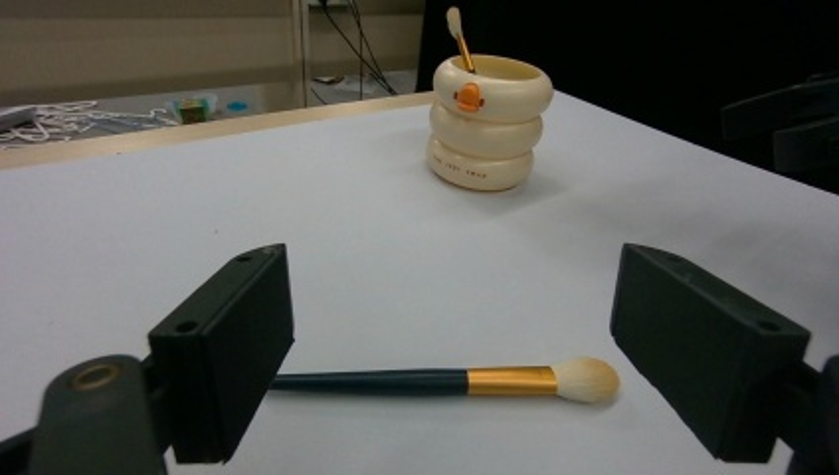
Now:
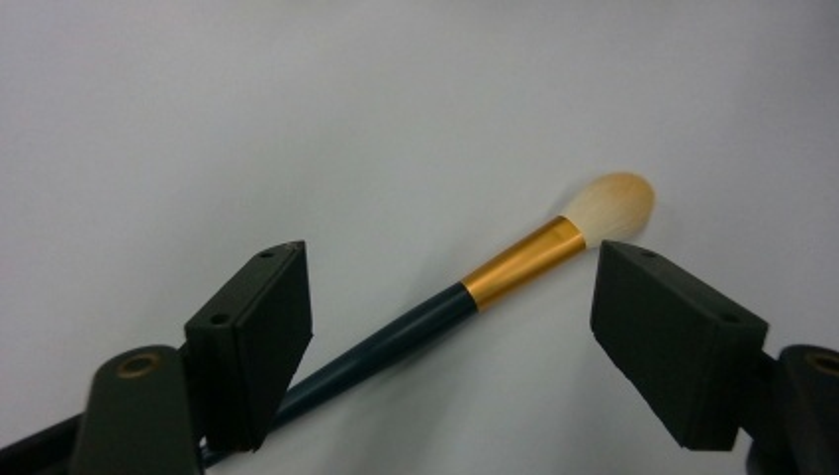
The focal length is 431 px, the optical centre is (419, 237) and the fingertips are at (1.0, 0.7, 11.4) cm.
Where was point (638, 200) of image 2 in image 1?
[605, 376]
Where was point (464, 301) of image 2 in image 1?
[458, 377]
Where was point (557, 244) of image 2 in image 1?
[538, 379]
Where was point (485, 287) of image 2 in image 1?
[478, 379]
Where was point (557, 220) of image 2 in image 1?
[544, 366]
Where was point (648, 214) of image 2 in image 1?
[612, 390]
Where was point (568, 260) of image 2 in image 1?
[544, 397]
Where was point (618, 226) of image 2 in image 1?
[585, 388]
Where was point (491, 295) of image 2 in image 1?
[482, 386]
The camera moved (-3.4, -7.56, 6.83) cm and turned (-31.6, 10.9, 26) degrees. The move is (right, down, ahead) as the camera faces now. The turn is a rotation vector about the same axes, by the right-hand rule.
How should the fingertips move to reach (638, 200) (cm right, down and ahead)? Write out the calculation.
Same point in image 1: (605, 376)
Lens distortion: small
Corrected for the turn = (605, 376) rotated by (31.6, -10.9, -26) degrees = (505, 63)
Shift in y = 63 - 200 = -137 px
Pixels from centre = 63 - 237 = -174 px
Depth = (focal length · move down - pixels from centre · move ahead) / shift = (431 · (-7.56) - (-174) · 6.83) / (-137) = (-3258.36 - (-1188.42)) / (-137) = -2069.94 / (-137) = 15.1 cm
Right of the camera = (x - centre x) · depth / focal length = (638 - 419) · 15.1 / 431 = 7.7 cm
Down from the camera = (y - centre y) · depth / focal length = (200 - 237) · 15.1 / 431 = -1.3 cm
From the fingertips = (right, down, depth) - fingertips = (7.7, -1.3, 15.1) - (1.0, 0.7, 11.4) = (6.7, -2.0, 3.7) cm
Between the fingers? no
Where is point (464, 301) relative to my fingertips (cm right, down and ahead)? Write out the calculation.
Same point in image 1: (458, 377)
Lens distortion: small
Corrected for the turn = (458, 377) rotated by (31.6, -10.9, -26) degrees = (379, 128)
Shift in y = 128 - 301 = -173 px
Pixels from centre = 128 - 237 = -109 px
Depth = (focal length · move down - pixels from centre · move ahead) / shift = (431 · (-7.56) - (-109) · 6.83) / (-173) = (-3258.36 - (-744.47)) / (-173) = -2513.89 / (-173) = 14.5 cm
Right of the camera = (x - centre x) · depth / focal length = (464 - 419) · 14.5 / 431 = 1.5 cm
Down from the camera = (y - centre y) · depth / focal length = (301 - 237) · 14.5 / 431 = 2.2 cm
From the fingertips = (right, down, depth) - fingertips = (1.5, 2.2, 14.5) - (1.0, 0.7, 11.4) = (0.5, 1.5, 3.1) cm
Between the fingers? no
